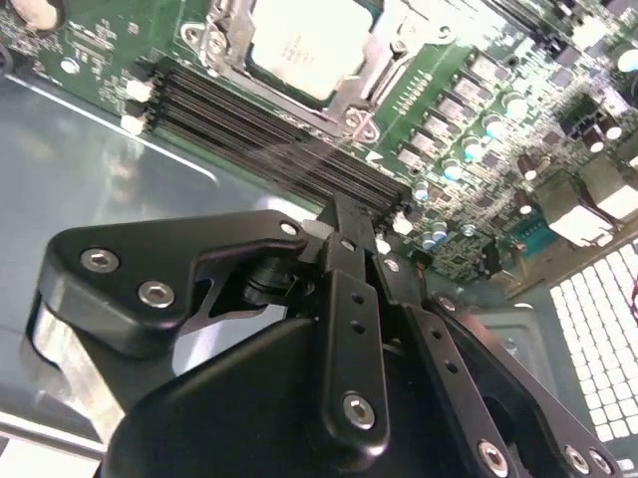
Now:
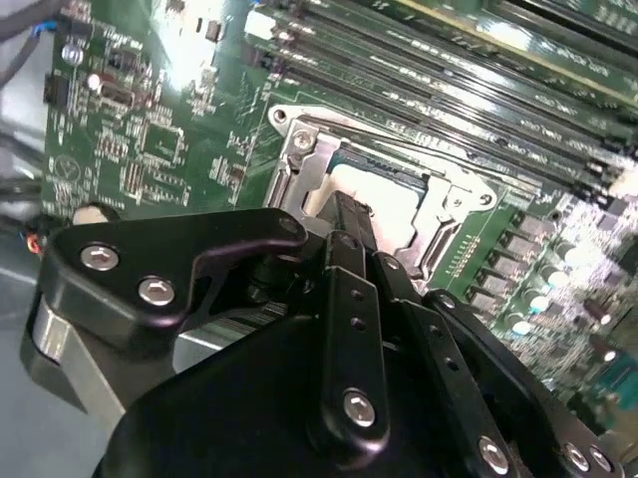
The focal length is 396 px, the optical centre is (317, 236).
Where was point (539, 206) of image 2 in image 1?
[498, 48]
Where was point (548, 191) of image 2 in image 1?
[510, 32]
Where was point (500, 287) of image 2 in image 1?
[442, 130]
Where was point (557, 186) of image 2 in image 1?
[520, 27]
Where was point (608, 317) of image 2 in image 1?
[534, 173]
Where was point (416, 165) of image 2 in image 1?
out of view
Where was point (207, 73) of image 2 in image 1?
out of view
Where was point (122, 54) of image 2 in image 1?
out of view
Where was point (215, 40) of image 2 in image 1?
out of view
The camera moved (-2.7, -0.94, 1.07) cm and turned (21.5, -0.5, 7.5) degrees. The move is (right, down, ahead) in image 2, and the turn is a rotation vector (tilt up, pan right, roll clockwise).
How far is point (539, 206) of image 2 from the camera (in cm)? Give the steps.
Match in image 1: (498, 48)
Lens distortion: small
Corrected for the turn = (498, 48) rotated by (-21.5, 0.5, -7.5) degrees = (469, 189)
Shift in x = 469 - 539 = -70 px
Pixels from centre = 469 - 317 = 152 px
Depth = (focal length × move right - pixels from centre × move ahead) / shift = (396 × (-2.7) - 152 × 1.07) / (-70) = (-1069.2 - 162.64) / (-70) = -1231.84 / (-70) = 17.6 cm
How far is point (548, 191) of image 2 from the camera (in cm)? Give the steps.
Match in image 1: (510, 32)
Lens distortion: small
Corrected for the turn = (510, 32) rotated by (-21.5, 0.5, -7.5) degrees = (476, 175)
Shift in x = 476 - 548 = -72 px
Pixels from centre = 476 - 317 = 159 px
Depth = (focal length × move right - pixels from centre × move ahead) / shift = (396 × (-2.7) - 159 × 1.07) / (-72) = (-1069.2 - 170.13) / (-72) = -1239.33 / (-72) = 17.2 cm
